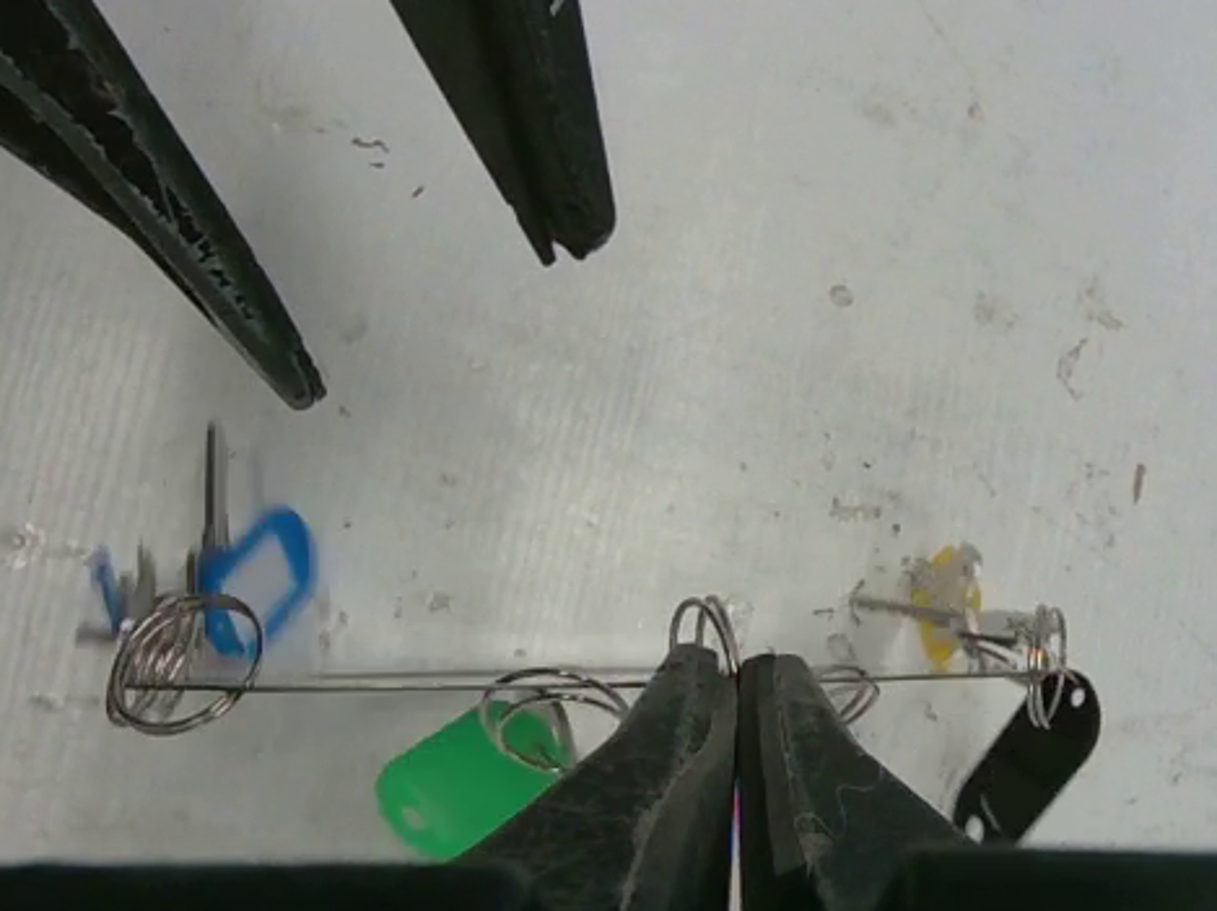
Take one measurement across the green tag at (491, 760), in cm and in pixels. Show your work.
True span: about 4.3 cm
Opposite edges: (395, 830), (546, 720)
Span in pixels = sqrt((546 - 395)^2 + (830 - 720)^2) = 187 px
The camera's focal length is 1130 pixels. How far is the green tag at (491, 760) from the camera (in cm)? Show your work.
Distance from the camera = focal length * true span / span in pixels = 1130 * 4.3 / 187 = 26.0 cm
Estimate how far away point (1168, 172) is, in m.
0.36
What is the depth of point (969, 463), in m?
0.33
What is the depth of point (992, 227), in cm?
33.9
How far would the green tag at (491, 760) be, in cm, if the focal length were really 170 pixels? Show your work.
Distance from the camera = focal length * true span / span in pixels = 170 * 4.3 / 187 = 3.9 cm
